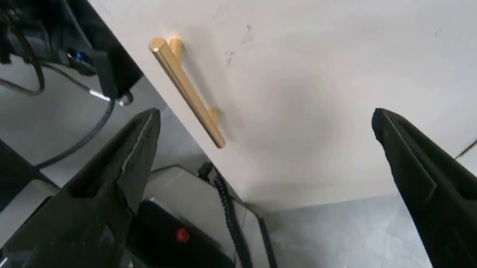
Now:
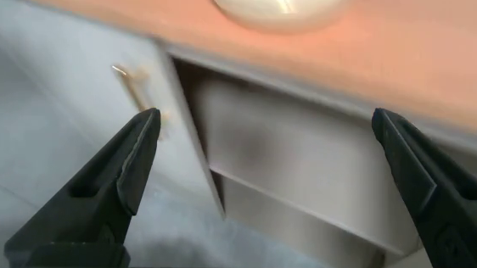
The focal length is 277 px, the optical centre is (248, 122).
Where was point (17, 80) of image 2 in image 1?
out of view
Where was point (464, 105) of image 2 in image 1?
out of view
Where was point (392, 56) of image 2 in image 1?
out of view
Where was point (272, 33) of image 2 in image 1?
out of view
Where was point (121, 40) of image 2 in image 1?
out of view
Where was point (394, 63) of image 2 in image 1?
out of view
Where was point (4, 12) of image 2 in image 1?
out of view
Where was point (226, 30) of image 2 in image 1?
out of view
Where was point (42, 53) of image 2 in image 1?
out of view
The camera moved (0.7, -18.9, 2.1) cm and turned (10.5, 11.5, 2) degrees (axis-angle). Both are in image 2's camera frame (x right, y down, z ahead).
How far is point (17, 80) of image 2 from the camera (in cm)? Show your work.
Match in image 1: out of view, so can't triangulate
Depth: about 58.3 cm
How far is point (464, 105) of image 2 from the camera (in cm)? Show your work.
Match in image 1: out of view, so can't triangulate
Depth: about 20.2 cm
